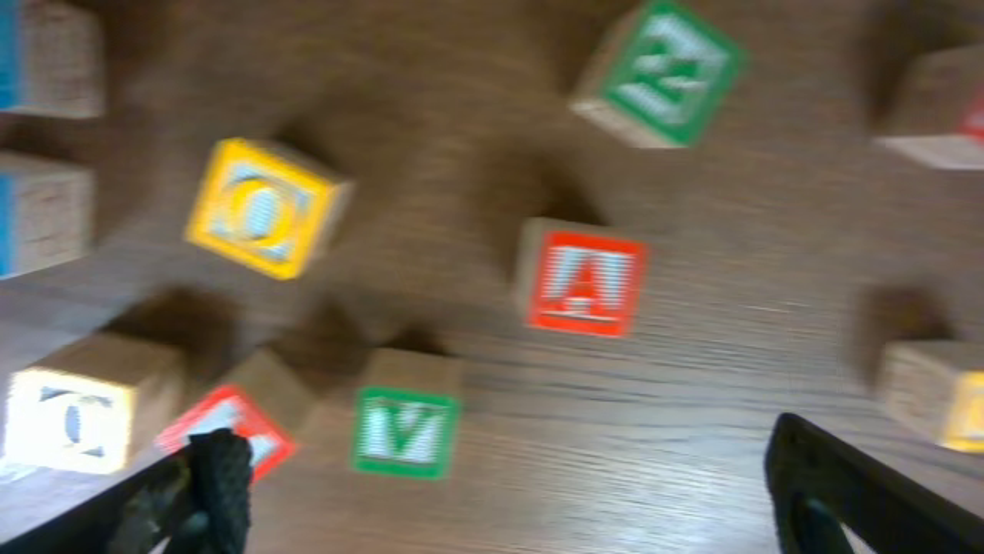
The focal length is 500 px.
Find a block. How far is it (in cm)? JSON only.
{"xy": [94, 400], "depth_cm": 14.6}
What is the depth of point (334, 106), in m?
0.160
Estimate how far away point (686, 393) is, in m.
0.196
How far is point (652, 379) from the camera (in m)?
0.193
